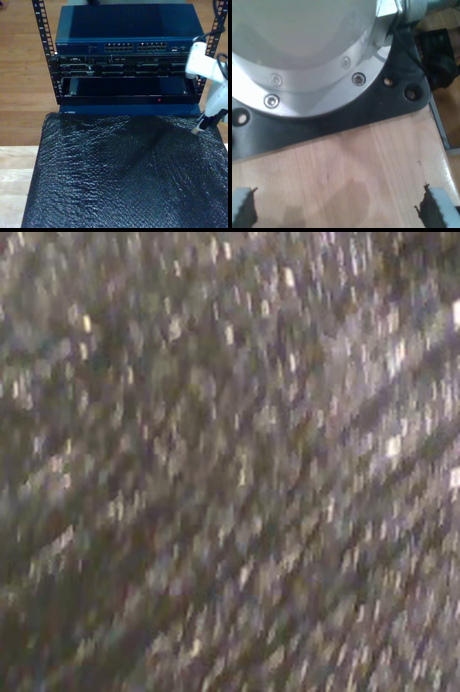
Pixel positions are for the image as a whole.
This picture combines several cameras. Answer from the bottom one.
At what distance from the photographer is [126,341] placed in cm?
32.2

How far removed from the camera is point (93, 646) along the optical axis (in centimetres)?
32.3

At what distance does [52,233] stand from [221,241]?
40 mm

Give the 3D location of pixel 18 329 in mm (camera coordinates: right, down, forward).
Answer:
(-50, -31, 324)

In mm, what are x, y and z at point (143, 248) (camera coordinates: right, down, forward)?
(-20, -50, 322)

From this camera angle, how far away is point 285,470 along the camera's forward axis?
1.055ft

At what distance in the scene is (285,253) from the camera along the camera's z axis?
1.054ft

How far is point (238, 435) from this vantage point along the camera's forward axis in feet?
1.06

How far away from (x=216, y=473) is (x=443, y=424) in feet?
0.18

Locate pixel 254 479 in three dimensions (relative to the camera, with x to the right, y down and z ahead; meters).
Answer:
(0.006, 0.004, 0.322)

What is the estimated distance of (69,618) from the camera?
0.32 meters

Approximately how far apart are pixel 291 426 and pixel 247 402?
0.01m

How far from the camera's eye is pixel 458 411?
32.0cm

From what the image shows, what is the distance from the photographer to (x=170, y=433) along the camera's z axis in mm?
322

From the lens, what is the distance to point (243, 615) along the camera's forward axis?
321mm
